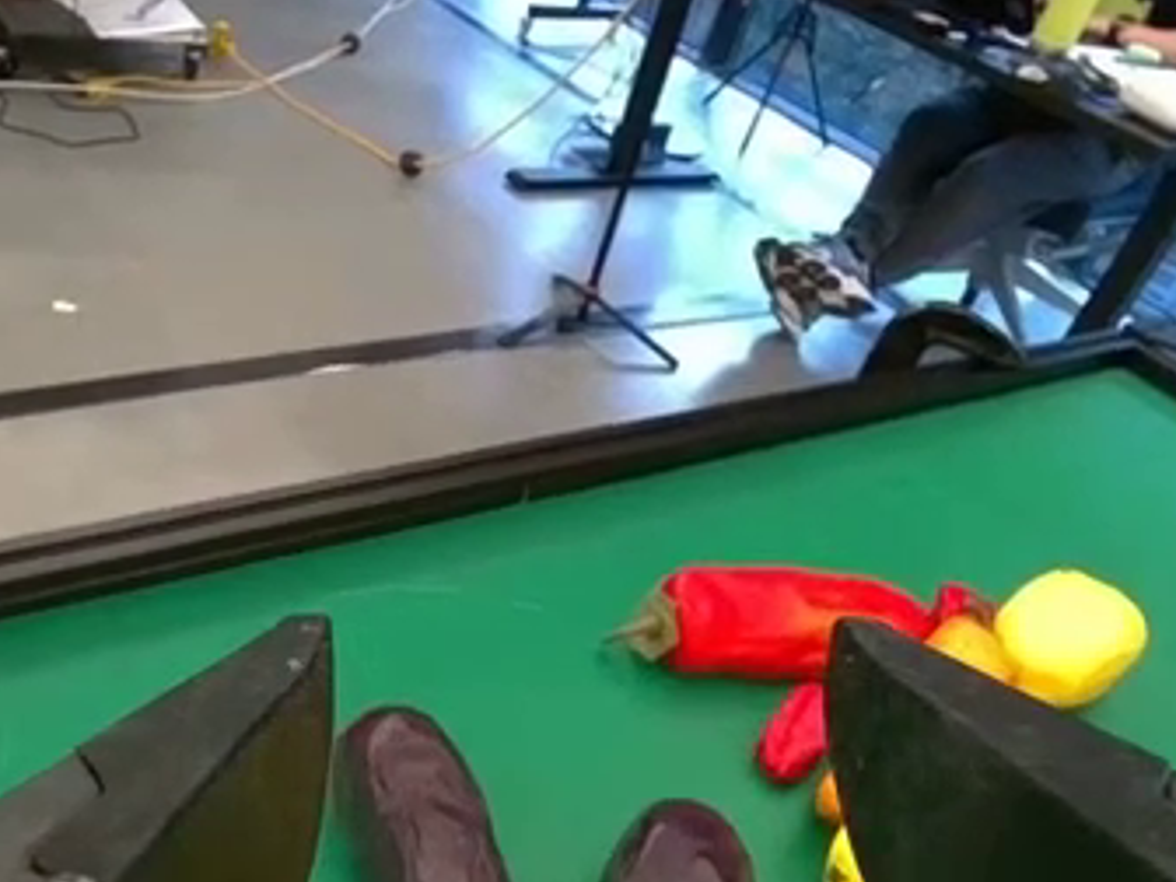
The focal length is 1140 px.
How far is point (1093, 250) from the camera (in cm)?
261.7
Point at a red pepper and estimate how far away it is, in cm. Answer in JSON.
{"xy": [736, 621], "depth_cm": 39.7}
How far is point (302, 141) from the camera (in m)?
2.715
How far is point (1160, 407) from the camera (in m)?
0.693
